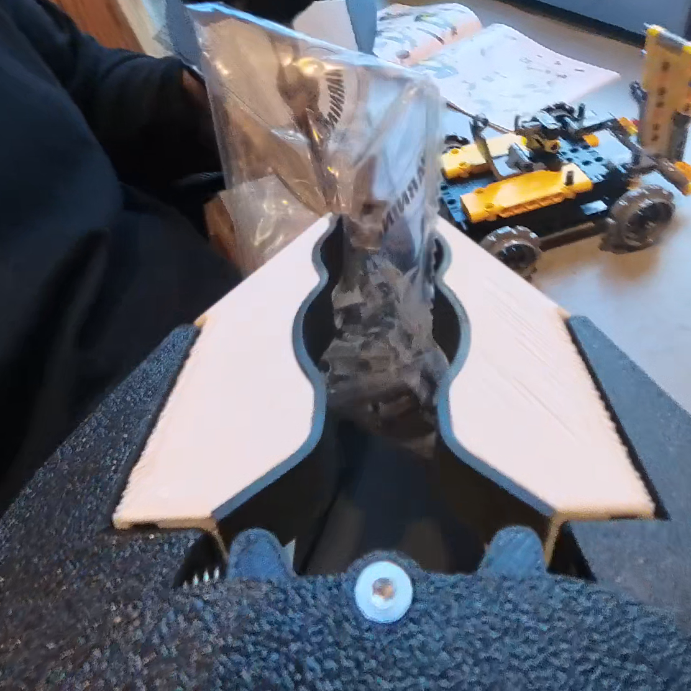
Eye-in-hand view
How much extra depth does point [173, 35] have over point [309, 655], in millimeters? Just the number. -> 146
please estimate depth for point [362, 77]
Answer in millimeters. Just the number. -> 119
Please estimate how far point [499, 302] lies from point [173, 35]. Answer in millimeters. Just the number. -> 188
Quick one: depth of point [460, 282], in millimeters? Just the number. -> 104
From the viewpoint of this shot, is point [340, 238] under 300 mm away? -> yes
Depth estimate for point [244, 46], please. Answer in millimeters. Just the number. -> 149
